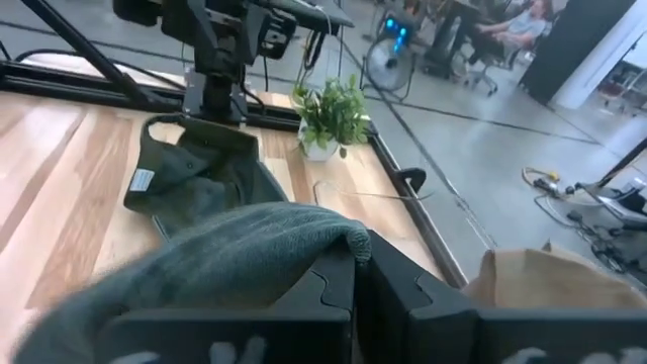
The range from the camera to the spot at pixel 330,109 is 2 feet.
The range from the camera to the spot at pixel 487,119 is 13 feet.
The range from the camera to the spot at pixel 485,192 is 9 feet.
